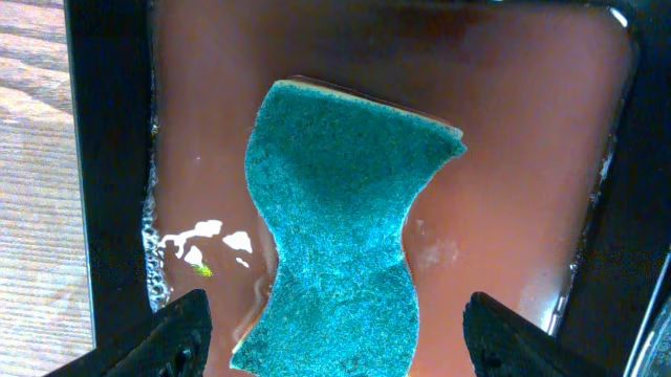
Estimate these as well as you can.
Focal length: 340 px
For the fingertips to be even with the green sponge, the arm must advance 4 cm.
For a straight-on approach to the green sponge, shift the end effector 0 cm right and 3 cm up.
